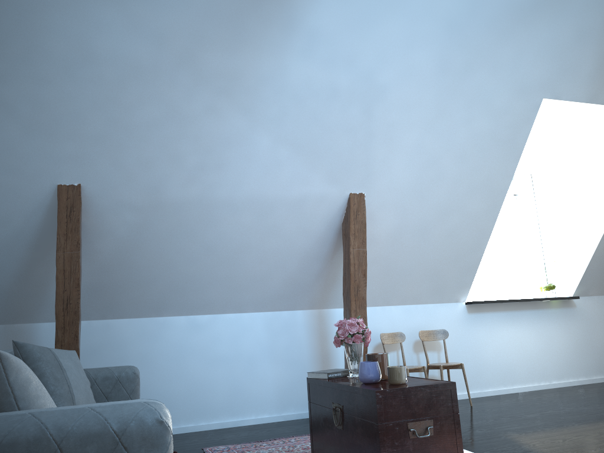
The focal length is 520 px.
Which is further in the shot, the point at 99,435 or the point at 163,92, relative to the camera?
the point at 163,92

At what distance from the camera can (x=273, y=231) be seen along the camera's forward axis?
171 inches

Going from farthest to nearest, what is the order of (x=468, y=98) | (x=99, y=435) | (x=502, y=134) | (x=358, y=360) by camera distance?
(x=502, y=134) → (x=468, y=98) → (x=358, y=360) → (x=99, y=435)

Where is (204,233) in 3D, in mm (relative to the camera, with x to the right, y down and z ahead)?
(-776, 59, 4158)

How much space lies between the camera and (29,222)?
12.2 feet

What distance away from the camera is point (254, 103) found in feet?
12.3

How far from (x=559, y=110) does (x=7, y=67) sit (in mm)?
4424

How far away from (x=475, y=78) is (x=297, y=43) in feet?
4.97

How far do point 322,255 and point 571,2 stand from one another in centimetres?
283

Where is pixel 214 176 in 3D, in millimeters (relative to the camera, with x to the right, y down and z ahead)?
(-656, -376, 3944)

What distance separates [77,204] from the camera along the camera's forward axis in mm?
3664

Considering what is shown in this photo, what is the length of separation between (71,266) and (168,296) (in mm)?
925

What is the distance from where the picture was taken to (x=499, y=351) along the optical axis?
5465mm

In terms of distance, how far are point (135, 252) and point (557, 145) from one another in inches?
180

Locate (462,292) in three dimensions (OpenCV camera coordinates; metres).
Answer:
(1.64, 0.68, 5.36)

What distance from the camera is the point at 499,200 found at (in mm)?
4894

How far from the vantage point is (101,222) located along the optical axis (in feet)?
12.7

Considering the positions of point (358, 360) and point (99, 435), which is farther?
point (358, 360)

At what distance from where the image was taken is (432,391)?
2.42m

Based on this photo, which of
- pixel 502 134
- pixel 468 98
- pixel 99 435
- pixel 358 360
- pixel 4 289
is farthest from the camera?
pixel 502 134

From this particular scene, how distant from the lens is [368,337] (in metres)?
3.06

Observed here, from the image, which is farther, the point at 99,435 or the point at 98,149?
the point at 98,149

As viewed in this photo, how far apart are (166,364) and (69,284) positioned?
3.81 feet
